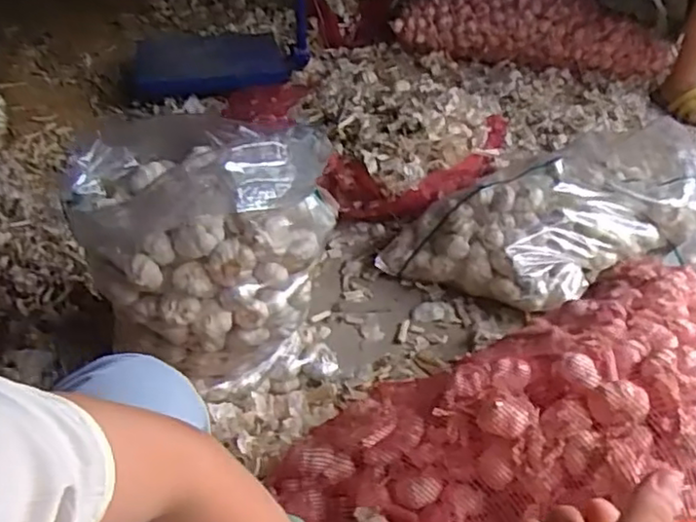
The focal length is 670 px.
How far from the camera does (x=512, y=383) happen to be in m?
0.744

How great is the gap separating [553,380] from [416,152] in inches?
27.31

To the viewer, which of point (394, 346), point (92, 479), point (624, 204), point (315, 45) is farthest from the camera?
point (315, 45)

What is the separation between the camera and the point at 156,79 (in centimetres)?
167.6

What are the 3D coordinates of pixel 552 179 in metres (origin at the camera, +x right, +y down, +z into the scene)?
(0.382, -0.152, 1.256)

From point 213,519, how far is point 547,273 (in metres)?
0.838

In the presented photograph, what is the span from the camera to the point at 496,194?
3.895 feet

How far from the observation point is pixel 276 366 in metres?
1.003

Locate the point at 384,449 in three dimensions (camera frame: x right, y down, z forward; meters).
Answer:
(0.043, 0.224, 0.799)

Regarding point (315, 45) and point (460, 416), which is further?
point (315, 45)

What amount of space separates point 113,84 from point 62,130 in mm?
230

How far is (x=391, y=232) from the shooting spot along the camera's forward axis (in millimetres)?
1334

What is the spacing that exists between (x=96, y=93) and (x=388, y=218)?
0.900m

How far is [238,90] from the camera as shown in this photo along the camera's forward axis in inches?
66.92

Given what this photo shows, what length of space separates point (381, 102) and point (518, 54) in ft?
2.294

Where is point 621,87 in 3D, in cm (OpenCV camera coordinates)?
(72.6, -46.1, 178.6)

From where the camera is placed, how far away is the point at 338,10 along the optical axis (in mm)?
1990

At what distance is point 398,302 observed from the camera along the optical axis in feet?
3.910

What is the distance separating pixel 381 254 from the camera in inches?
48.52

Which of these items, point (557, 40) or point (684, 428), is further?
point (557, 40)

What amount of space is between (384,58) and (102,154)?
4.277 feet

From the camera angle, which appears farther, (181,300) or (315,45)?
(315,45)

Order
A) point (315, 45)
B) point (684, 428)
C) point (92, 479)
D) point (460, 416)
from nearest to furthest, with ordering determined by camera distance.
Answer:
point (92, 479), point (684, 428), point (460, 416), point (315, 45)
